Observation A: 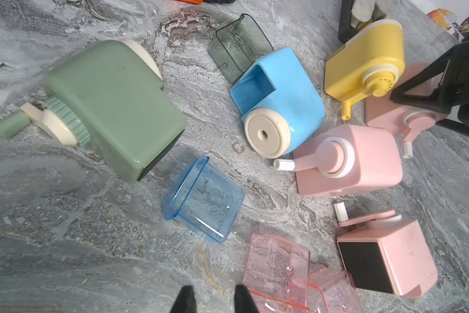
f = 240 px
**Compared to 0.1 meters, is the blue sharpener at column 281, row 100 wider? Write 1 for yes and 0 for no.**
0

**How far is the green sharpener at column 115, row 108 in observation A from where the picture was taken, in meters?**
approximately 0.147 meters

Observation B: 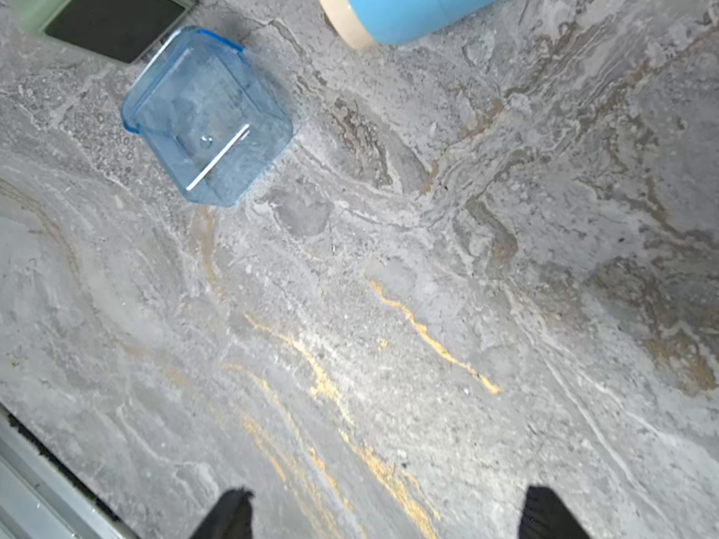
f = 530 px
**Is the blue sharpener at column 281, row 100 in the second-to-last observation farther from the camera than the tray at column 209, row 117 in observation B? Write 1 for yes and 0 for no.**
0

